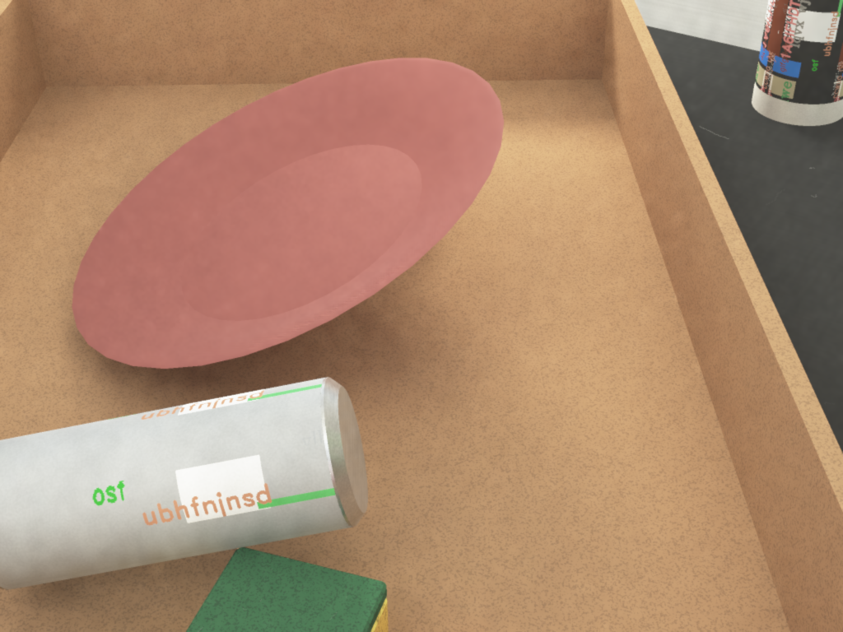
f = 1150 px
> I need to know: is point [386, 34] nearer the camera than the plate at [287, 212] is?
No.
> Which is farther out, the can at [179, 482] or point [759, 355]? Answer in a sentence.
Point [759, 355], it's more distant.
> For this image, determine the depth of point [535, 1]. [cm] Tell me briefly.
76.3 cm from the camera.
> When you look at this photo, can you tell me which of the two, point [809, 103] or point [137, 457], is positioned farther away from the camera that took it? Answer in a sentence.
Point [809, 103] is the more distant one.
